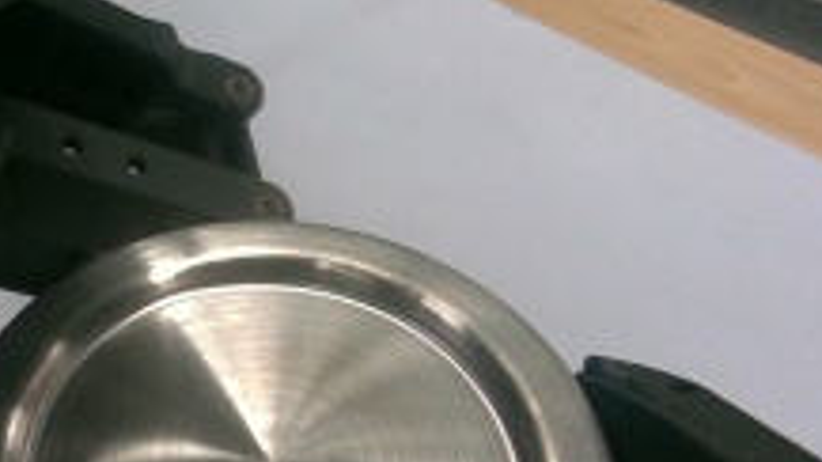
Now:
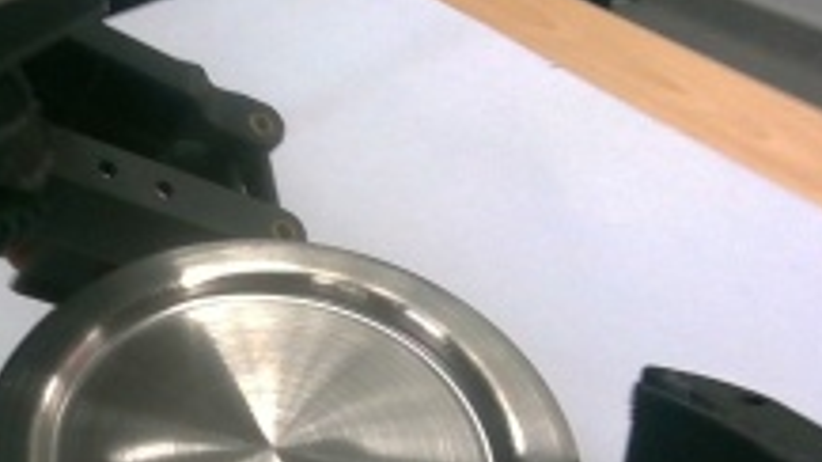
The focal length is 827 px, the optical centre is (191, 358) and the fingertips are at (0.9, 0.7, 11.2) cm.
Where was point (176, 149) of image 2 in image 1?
[146, 119]
